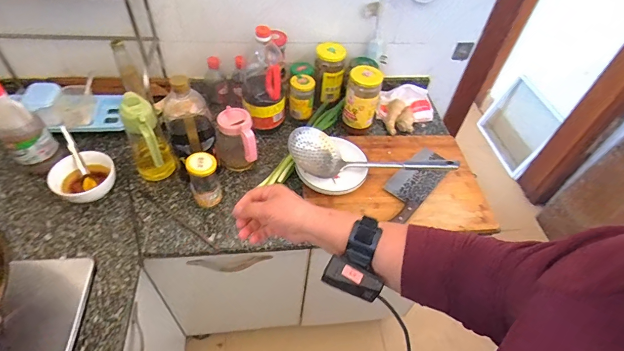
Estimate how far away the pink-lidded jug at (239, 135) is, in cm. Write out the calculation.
Edges: (236, 107), (236, 171)
Real span ~ 14.7 cm
Span in pixels = 171 - 107 = 64 px
Focal length ~ 350 px
Depth = focal length * real span / span in pixels = 350 * 14.7 / 64 = 80.4 cm
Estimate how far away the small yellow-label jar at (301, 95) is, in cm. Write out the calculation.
Edges: (303, 73), (298, 121)
Real span ~ 13.0 cm
Span in pixels = sqrt((303 - 298)**2 + (121 - 73)**2) = 48 px
Depth = focal length * real span / span in pixels = 350 * 13.0 / 48 = 94.8 cm
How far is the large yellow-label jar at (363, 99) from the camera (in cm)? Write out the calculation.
Edges: (368, 65), (355, 134)
Real span ~ 18.4 cm
Span in pixels = sqrt((368 - 355)**2 + (134 - 65)**2) = 70 px
Depth = focal length * real span / span in pixels = 350 * 18.4 / 70 = 92.0 cm
